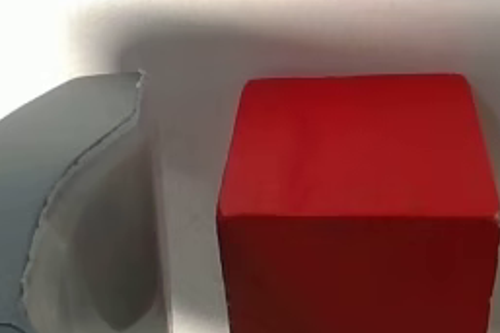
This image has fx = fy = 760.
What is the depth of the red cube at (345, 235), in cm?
10.3
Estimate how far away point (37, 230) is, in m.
0.09
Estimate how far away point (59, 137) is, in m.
0.10
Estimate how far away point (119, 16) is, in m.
0.14
